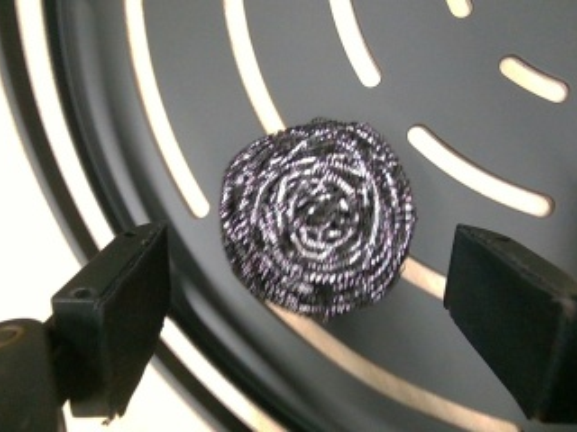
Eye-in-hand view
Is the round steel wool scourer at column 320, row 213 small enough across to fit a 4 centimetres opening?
nope
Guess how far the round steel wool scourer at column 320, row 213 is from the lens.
10.8 centimetres
